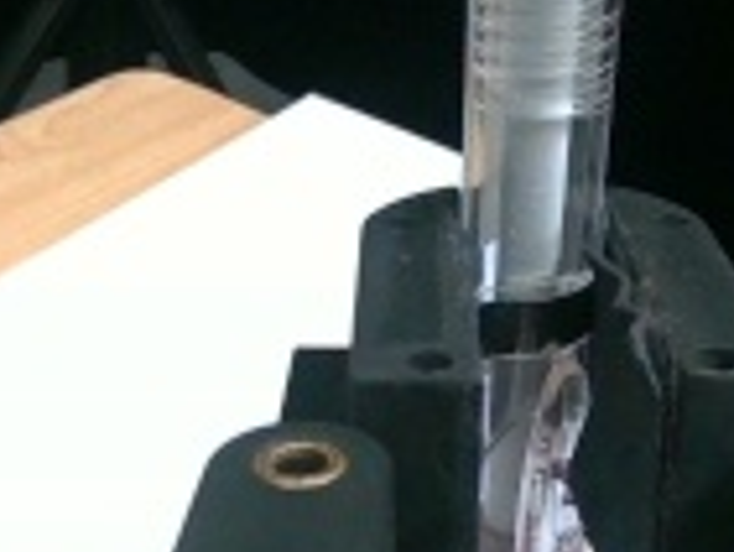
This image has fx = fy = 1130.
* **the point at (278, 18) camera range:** 1.196 m
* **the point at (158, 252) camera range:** 0.403 m
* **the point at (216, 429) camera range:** 0.336 m
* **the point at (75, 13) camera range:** 1.410 m
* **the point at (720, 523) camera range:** 0.078 m
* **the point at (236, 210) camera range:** 0.431 m
